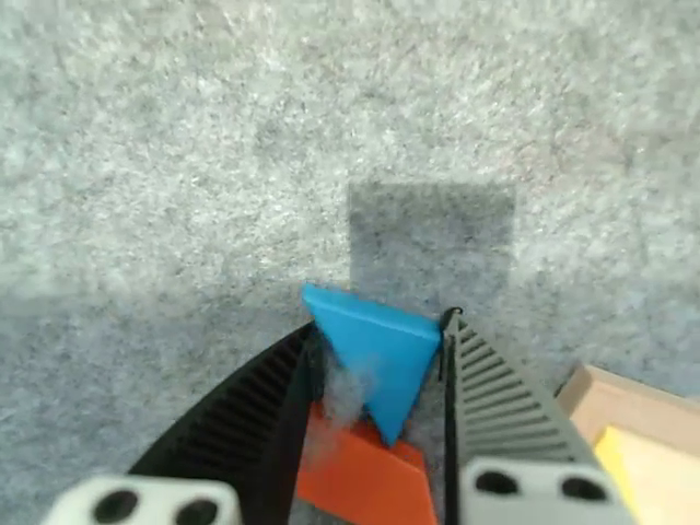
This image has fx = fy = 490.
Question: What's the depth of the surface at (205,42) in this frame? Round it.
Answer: It's about 0.10 m away.

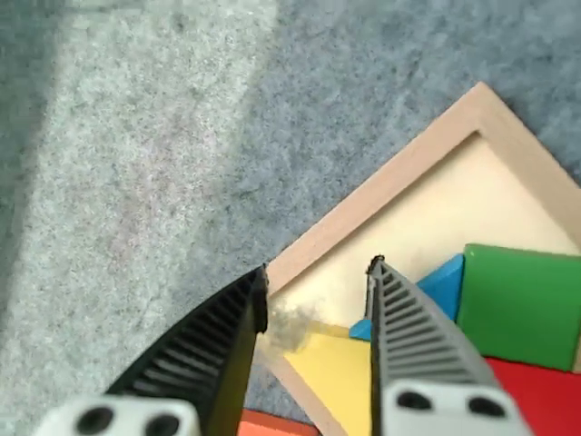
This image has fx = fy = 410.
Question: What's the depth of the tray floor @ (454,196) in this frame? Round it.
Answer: It's about 0.13 m away.

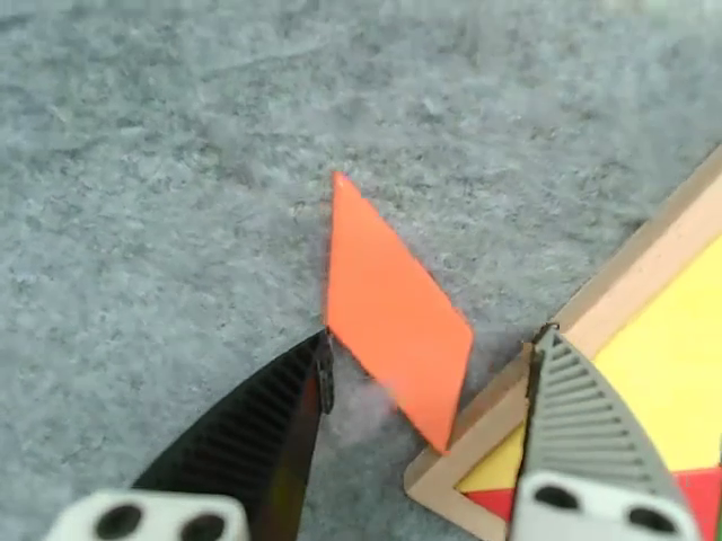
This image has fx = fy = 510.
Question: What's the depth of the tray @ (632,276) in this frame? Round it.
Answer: It's about 0.11 m away.

